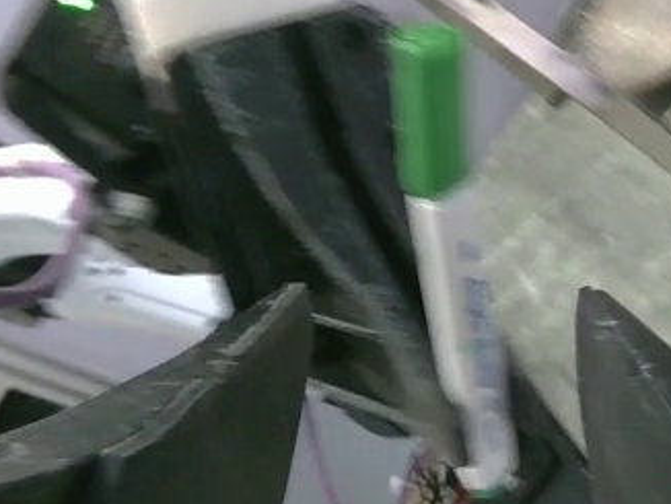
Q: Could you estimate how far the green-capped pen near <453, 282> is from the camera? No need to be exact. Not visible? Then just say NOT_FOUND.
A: 16 cm.
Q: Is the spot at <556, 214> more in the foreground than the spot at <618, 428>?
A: No.
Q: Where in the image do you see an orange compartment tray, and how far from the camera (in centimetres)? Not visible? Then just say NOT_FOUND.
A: NOT_FOUND
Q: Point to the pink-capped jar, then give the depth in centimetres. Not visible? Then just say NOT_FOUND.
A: NOT_FOUND
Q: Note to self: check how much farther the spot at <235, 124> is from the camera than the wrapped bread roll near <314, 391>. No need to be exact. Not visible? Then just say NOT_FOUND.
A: NOT_FOUND
